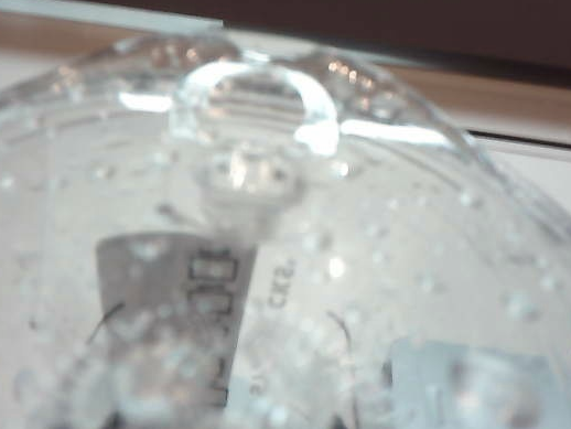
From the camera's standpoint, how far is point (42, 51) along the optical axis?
0.451 meters

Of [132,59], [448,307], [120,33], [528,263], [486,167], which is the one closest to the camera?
[448,307]

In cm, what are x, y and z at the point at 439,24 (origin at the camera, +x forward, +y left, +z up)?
(46.3, -13.8, 17.1)

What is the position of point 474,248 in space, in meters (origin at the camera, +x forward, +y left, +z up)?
(0.273, -0.102, -0.019)

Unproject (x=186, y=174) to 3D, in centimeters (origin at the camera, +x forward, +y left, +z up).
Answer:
(30.6, 6.0, 2.4)

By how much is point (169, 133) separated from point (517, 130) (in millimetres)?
271

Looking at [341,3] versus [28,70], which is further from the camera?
[341,3]

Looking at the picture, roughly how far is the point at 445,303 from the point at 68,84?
329 mm

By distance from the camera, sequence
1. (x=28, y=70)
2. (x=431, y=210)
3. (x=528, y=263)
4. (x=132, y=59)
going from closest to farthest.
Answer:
1. (x=528, y=263)
2. (x=431, y=210)
3. (x=28, y=70)
4. (x=132, y=59)

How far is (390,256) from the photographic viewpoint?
0.260 meters

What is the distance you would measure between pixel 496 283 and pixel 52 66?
38.1cm

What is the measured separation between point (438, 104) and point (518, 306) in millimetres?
243

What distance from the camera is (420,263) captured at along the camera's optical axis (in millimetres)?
258

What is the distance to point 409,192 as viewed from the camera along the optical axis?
1.029 ft

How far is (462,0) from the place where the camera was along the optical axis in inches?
17.66

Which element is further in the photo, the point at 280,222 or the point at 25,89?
the point at 25,89

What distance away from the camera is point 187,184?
0.972 ft

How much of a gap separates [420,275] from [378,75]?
0.911 feet

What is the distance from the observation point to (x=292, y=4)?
467 millimetres

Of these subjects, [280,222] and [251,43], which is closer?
[280,222]

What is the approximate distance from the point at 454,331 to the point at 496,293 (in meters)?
0.039

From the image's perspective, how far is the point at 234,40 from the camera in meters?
0.492

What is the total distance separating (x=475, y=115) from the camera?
0.423m
